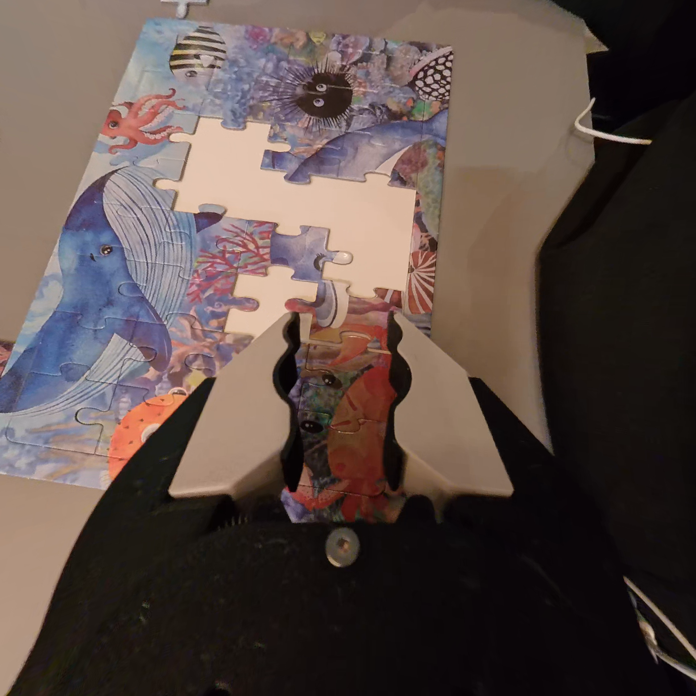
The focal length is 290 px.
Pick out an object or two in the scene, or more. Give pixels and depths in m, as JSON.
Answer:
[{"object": "sea-life jigsaw puzzle", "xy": [124, 286], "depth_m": 0.161}]

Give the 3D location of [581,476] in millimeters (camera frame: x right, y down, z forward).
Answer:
(101, 55, 126)

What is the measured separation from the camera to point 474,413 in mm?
82

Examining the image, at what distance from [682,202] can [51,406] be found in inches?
12.04

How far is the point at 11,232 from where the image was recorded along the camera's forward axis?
17.0 centimetres

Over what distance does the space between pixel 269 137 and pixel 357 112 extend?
58 mm

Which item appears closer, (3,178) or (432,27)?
(3,178)

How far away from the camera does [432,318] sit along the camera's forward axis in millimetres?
156

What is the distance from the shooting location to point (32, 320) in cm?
15.7

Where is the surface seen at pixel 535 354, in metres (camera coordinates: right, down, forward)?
(0.097, 0.003, 0.151)

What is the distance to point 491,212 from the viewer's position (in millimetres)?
170

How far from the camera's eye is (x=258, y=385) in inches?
3.56

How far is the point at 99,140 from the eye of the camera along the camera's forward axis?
18.4cm

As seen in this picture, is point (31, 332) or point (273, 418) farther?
point (31, 332)

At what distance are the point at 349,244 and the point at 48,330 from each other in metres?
0.169

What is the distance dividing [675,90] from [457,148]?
0.155 metres

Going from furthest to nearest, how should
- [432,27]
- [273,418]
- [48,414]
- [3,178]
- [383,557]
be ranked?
[432,27]
[3,178]
[48,414]
[273,418]
[383,557]

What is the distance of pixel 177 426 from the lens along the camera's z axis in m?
0.077
